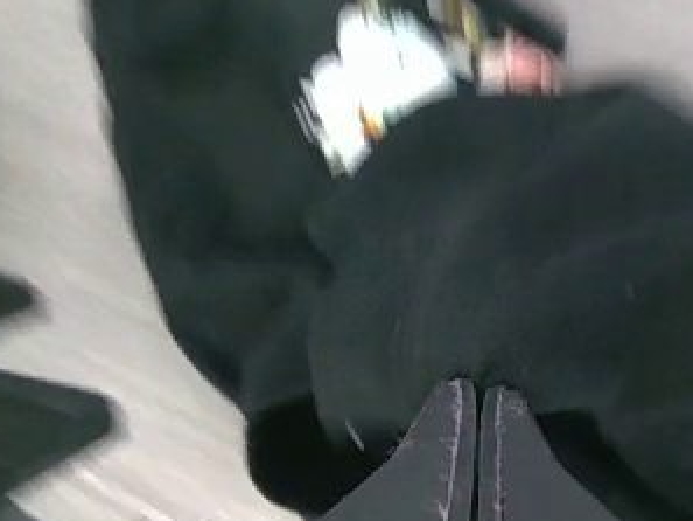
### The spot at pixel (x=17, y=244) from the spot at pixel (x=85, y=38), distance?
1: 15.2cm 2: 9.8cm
2

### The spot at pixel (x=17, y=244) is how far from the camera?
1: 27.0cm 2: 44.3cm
2

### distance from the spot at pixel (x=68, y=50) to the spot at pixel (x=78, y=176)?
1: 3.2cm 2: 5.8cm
2

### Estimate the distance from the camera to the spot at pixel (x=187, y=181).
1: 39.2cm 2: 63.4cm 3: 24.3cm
1

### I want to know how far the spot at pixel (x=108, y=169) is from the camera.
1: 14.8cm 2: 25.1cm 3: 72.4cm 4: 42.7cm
4

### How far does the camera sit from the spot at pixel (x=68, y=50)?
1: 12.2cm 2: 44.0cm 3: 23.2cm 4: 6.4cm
2

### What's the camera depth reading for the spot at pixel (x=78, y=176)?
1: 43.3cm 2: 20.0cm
1

